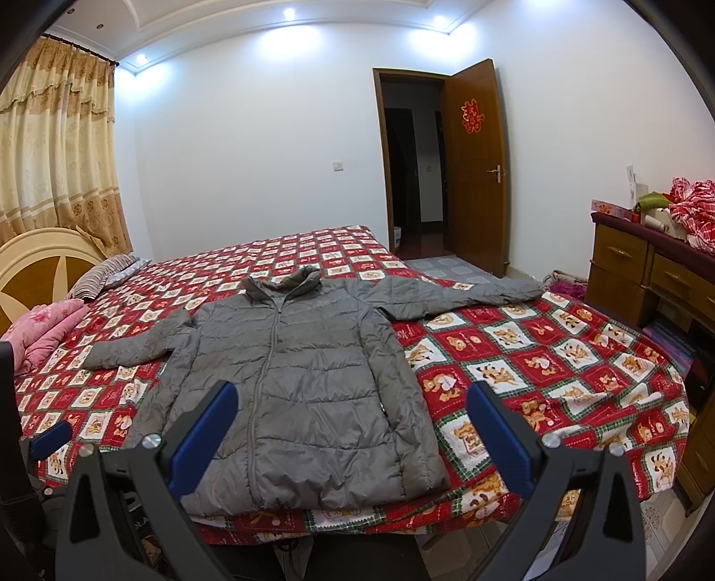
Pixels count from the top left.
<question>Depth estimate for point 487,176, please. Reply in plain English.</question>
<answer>About 6.7 feet from the camera.</answer>
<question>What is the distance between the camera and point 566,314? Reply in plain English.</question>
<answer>Close to 1.6 feet.</answer>
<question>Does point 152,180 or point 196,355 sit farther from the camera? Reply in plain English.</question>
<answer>Point 152,180.</answer>
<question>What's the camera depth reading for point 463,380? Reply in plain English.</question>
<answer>The camera is 1.3 feet from point 463,380.</answer>
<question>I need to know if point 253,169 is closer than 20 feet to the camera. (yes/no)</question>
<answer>Yes</answer>
